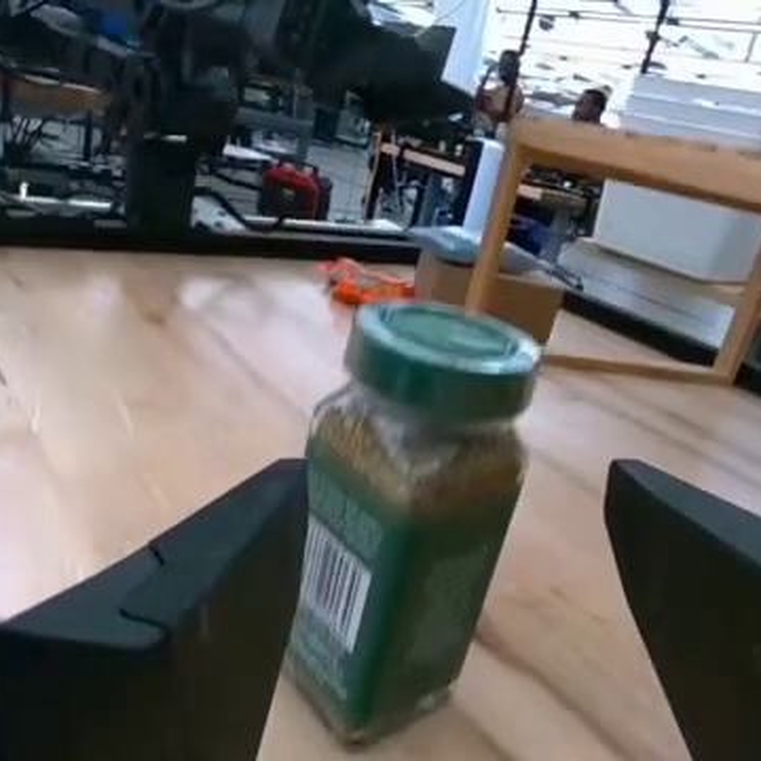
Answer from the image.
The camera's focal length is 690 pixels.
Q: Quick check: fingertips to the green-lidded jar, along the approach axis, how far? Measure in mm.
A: 37 mm
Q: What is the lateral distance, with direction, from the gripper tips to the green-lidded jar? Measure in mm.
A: 6 mm left
